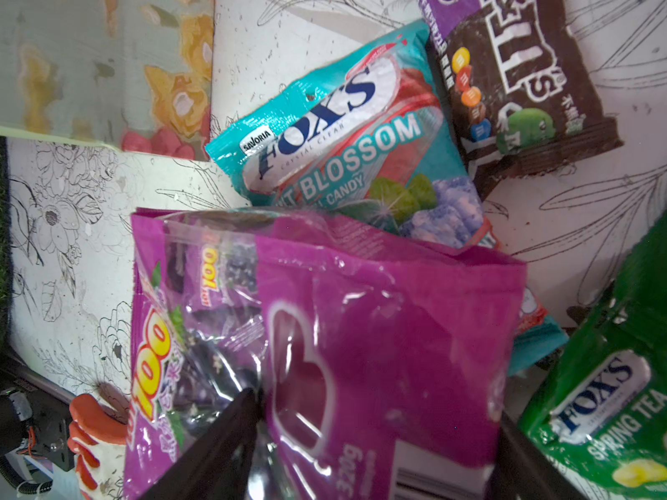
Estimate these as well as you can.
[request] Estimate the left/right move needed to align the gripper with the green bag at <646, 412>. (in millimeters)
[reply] 100 millimeters right
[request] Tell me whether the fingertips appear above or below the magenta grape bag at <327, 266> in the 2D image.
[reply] below
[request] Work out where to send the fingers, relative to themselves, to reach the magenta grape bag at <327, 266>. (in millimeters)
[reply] 9 millimeters left / 52 millimeters up / 2 millimeters back
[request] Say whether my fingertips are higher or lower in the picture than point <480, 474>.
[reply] higher
